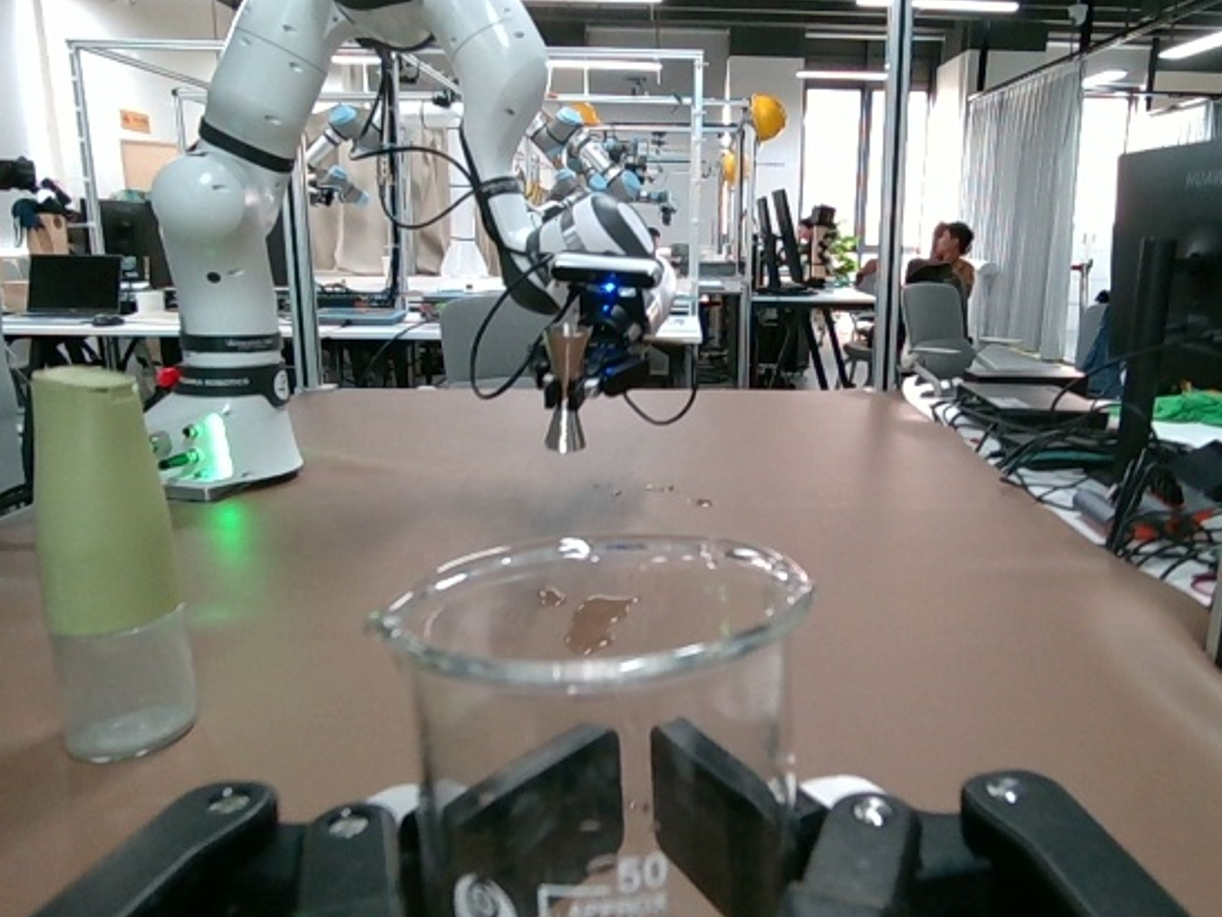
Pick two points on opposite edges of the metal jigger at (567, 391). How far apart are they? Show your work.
Real span ≈ 13.8 cm
Opposite edges: (567, 322), (567, 451)
Apparent span = 451 - 322 = 129 px
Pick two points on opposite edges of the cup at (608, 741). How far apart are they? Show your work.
Real span ≈ 4.5 cm
Opposite edges: (422, 741), (788, 741)
Apparent span = 788 - 422 = 366 px
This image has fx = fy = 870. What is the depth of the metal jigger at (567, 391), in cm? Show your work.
Depth = focal length * real span / apparent span = 870 * 13.8 / 129 = 93.1 cm
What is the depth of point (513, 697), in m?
0.094
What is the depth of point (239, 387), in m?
1.030
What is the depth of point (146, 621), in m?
0.521
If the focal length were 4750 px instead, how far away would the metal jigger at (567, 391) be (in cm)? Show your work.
Depth = focal length * real span / apparent span = 4750 * 13.8 / 129 = 508.1 cm
